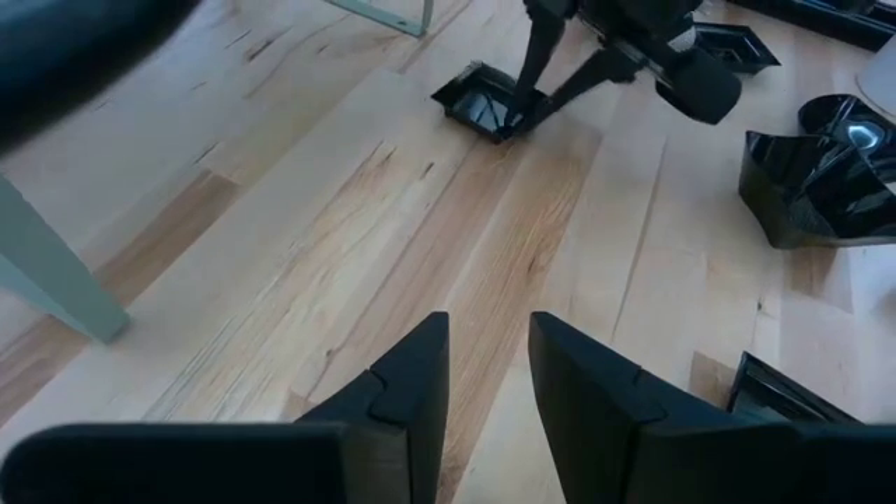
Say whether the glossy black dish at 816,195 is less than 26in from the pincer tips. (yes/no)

Yes

